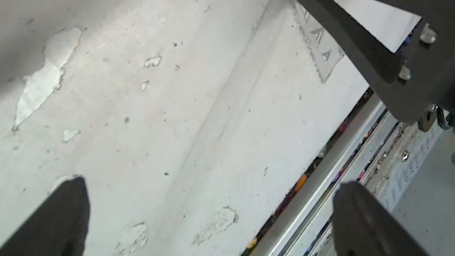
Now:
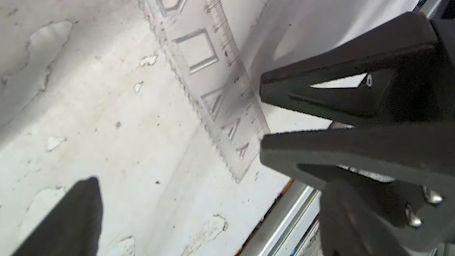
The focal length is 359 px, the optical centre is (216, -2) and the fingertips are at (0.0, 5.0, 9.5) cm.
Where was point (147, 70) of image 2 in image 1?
[152, 70]
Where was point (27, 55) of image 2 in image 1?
[43, 58]
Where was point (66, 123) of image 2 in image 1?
[79, 117]
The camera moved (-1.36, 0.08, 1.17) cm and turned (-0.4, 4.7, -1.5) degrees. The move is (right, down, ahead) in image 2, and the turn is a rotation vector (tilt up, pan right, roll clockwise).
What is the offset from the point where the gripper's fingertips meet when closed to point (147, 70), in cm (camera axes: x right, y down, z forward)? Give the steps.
In image 1: (152, 70)
Lens distortion: small
Corrected for the turn = (152, 70) rotated by (0.4, -4.7, 1.5) degrees = (119, 67)
Disparity in x = 119 - 147 = -28 px
Pixels from centre = 119 - 216 = -97 px
Depth = (focal length × move right - pixels from centre × move ahead) / disparity = (359 × (-1.36) - (-97) × 1.17) / (-28) = (-488.24 - (-113.49)) / (-28) = -374.75 / (-28) = 13.4 cm
Right of the camera ≈ -2.6 cm
Down from the camera ≈ 2.5 cm
From the fingertips = (right, down, depth) - fingertips = (-2.6, 2.5, 13.4) - (0.0, 5.0, 9.5) = (-2.6, -2.5, 3.9) cm
Between the fingers? no
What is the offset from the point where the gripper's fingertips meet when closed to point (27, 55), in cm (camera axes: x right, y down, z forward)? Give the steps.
In image 1: (43, 58)
Lens distortion: small
Corrected for the turn = (43, 58) rotated by (0.4, -4.7, 1.5) degrees = (4, 53)
Disparity in x = 4 - 27 = -23 px
Pixels from centre = 4 - 216 = -212 px
Depth = (focal length × move right - pixels from centre × move ahead) / disparity = (359 × (-1.36) - (-212) × 1.17) / (-23) = (-488.24 - (-248.04)) / (-23) = -240.2 / (-23) = 10.4 cm
Right of the camera = (x - centre x) × depth / focal length = (27 - 216) × 10.4 / 359 = -5.5 cm
Down from the camera = (y - centre y) × depth / focal length = (55 - (-2)) × 10.4 / 359 = 1.7 cm
From the fingertips = (right, down, depth) - fingertips = (-5.5, 1.7, 10.4) - (0.0, 5.0, 9.5) = (-5.5, -3.3, 0.9) cm
Between the fingers? no
